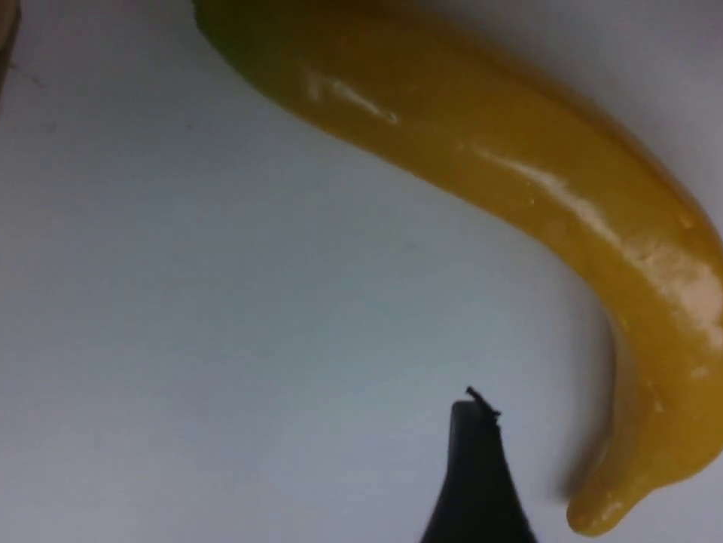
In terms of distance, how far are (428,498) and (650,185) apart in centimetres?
11.4

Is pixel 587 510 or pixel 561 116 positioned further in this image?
pixel 587 510

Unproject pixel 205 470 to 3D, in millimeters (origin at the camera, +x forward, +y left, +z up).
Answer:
(200, 46, -58)

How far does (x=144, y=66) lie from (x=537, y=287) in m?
0.122

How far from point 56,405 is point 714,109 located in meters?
0.201

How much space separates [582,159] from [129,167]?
0.370ft

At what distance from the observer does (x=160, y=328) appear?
18.9 cm

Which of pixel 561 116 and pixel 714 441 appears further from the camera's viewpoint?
pixel 714 441

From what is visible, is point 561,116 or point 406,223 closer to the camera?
point 561,116

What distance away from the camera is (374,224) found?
18.8 centimetres

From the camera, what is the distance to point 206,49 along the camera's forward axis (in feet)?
0.567

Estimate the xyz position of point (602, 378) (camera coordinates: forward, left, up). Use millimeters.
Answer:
(207, -73, -33)

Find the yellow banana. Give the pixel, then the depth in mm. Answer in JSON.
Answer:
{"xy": [523, 173], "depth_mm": 156}

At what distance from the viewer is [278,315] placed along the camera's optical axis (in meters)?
0.191

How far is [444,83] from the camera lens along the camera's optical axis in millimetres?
152

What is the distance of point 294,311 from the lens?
19.2 centimetres

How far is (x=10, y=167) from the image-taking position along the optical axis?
0.175 meters

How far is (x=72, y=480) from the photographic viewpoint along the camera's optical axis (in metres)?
0.197
